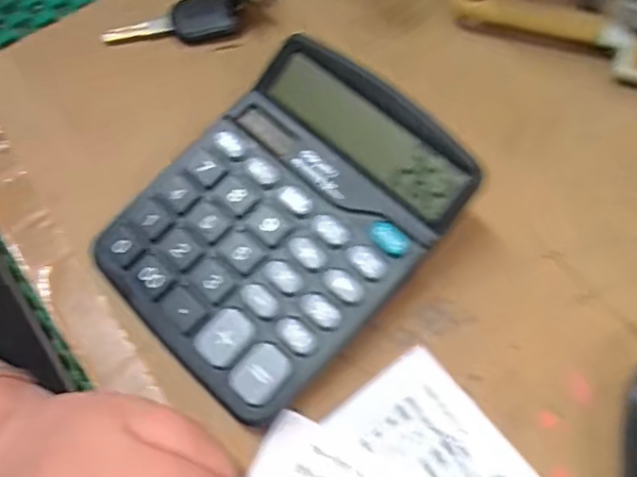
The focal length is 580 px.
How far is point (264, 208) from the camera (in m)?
0.23
